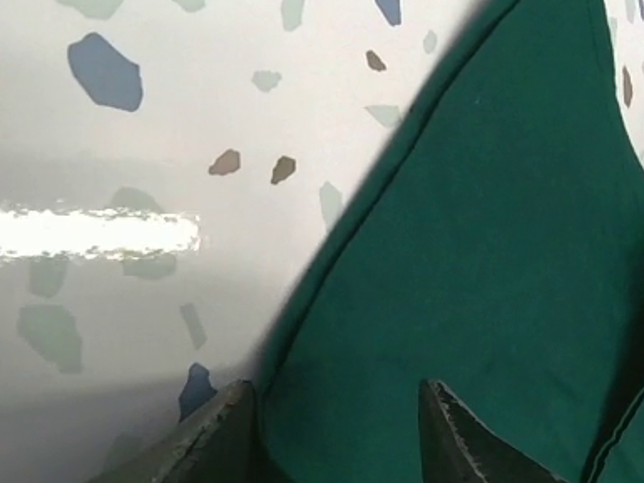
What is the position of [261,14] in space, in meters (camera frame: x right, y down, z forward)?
(-0.013, -0.052, 0.153)

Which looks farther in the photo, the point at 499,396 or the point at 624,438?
the point at 624,438

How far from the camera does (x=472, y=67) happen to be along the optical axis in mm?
203

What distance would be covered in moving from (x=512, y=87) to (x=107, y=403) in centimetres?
16.2

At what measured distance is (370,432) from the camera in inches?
7.05

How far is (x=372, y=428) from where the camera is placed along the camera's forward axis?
0.179 metres

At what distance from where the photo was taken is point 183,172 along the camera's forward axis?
14.0 cm

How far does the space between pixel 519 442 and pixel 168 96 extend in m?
0.179

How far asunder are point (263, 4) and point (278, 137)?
0.099 ft

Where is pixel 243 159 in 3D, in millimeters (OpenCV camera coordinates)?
(-18, -18, 151)

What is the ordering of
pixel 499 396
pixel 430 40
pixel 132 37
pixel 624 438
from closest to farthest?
pixel 132 37 < pixel 430 40 < pixel 499 396 < pixel 624 438

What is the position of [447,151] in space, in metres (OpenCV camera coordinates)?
(0.038, -0.027, 0.198)

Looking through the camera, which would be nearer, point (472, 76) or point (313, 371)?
point (313, 371)

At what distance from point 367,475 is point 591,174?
0.534 feet

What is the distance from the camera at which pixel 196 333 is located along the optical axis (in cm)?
14.3

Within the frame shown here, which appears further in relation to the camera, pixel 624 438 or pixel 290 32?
pixel 624 438

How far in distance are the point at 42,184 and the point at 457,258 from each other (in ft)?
0.413

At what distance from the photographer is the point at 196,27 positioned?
14.2 cm

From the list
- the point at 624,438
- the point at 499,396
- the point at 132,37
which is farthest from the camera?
the point at 624,438

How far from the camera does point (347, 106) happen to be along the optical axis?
173mm

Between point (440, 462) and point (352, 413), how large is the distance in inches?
2.87

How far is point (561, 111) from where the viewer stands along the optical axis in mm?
243

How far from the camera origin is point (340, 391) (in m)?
0.170
